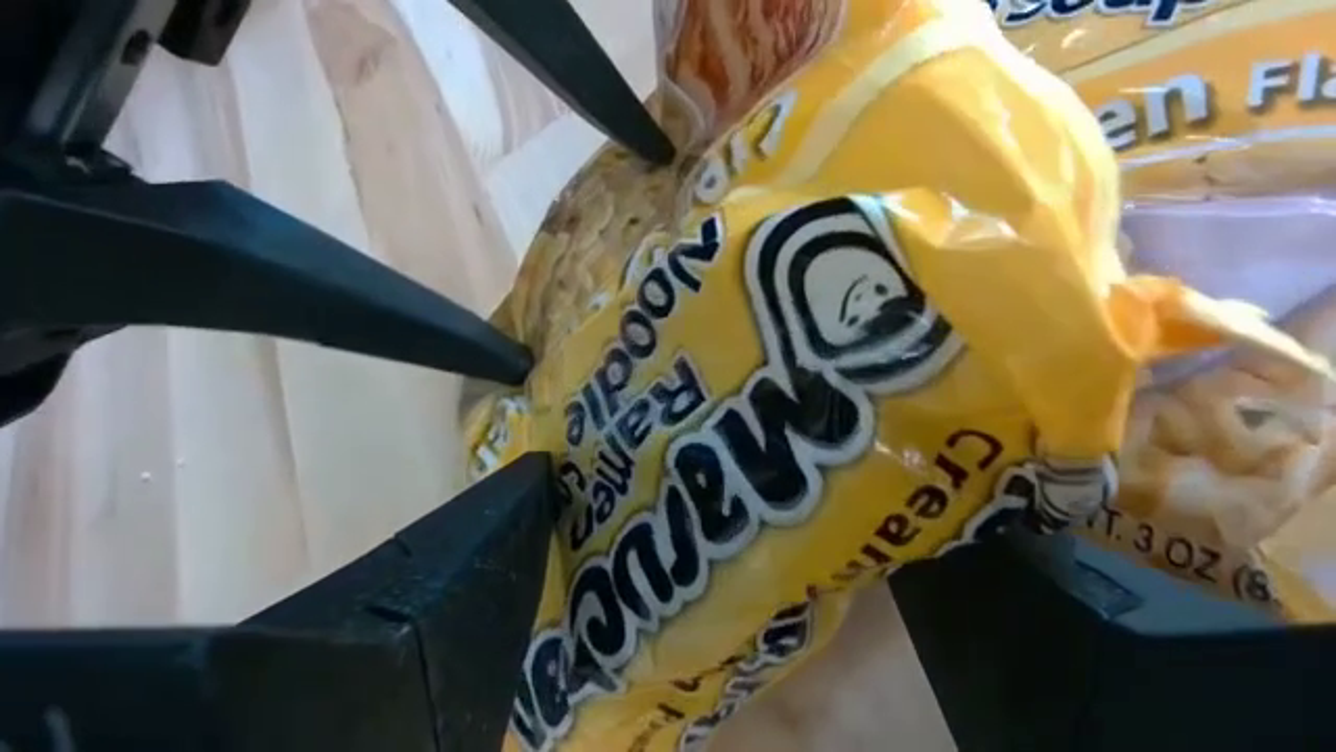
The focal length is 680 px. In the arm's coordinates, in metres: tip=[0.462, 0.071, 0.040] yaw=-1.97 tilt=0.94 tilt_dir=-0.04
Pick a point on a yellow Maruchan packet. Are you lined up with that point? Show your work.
Yellow Maruchan packet: at (827, 389)
Going straight down, the gripper lands at: (728, 492)
Offset right in the picture: about 0.024 m
Offset up in the picture: about -0.004 m
Picture right, in the arm's axes = (cos(yaw), sin(yaw)) = (cos(-1.97), sin(-1.97)) = (-0.389, -0.921)
Picture up, in the arm's axes = (-sin(yaw), cos(yaw)) = (0.921, -0.389)
Move = offset right * picture right + offset up * picture up = 0.024 * (-0.389, -0.921) + (-0.004) * (0.921, -0.389) = (-0.013, -0.021) m
Target = tip + move = (0.462, 0.071) + (-0.013, -0.021) = (0.449, 0.050) m
Distance to move = sqrt((-0.013)^2 + (-0.021)^2) = 0.025 m
Lined up (within 0.02 m)? 0.025 >= 0.02, so no
